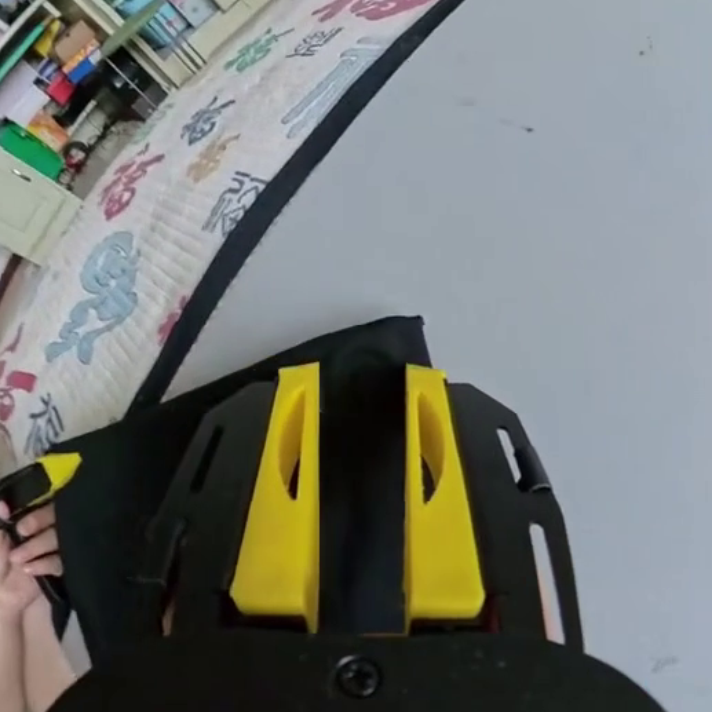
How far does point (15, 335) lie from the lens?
41.5 cm

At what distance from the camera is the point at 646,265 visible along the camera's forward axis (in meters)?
0.15

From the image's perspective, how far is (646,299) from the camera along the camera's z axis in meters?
0.15

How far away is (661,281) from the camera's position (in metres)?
0.15

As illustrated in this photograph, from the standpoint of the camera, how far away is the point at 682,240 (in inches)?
5.92

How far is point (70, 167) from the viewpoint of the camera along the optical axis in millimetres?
1981

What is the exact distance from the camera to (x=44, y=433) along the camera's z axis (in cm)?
31.8
